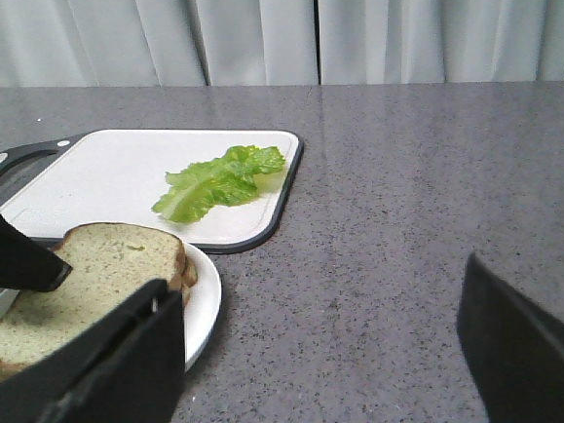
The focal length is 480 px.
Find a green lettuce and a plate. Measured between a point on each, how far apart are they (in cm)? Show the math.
Green lettuce: at (219, 182), depth ≈ 51.0 cm
Plate: at (203, 296), depth ≈ 37.2 cm
Offset across the image ≈ 8.8 cm
Depth offset = 51.0 - 37.2 = 13.8 cm
Total distance = sqrt(offset across the image^2 + depth offset^2) = sqrt(8.8^2 + 13.8^2) = 16.4 cm
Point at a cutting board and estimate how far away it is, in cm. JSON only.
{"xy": [98, 174], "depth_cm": 57.2}
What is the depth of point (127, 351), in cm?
8.7
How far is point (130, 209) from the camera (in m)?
0.508
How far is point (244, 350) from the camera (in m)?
0.347
